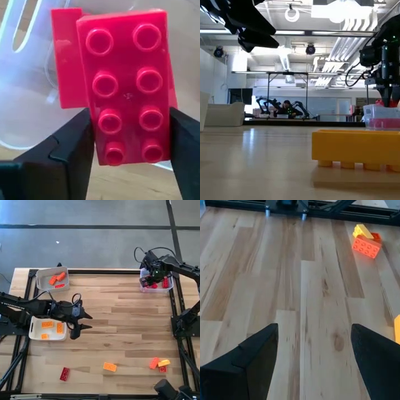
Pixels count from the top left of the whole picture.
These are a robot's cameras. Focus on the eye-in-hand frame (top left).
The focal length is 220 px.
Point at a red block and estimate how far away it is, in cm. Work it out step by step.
Position in the image: (125, 72)
Edges: (120, 13), (136, 163)
Span in pixels = sqrt((136 - 120)**2 + (163 - 13)**2) = 151 px
True span ~ 6.0 cm
Distance = focal length * true span / span in pixels = 220 * 6.0 / 151 = 8.7 cm
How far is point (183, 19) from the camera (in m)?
0.180
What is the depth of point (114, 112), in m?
0.085
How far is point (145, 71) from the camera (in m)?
0.080
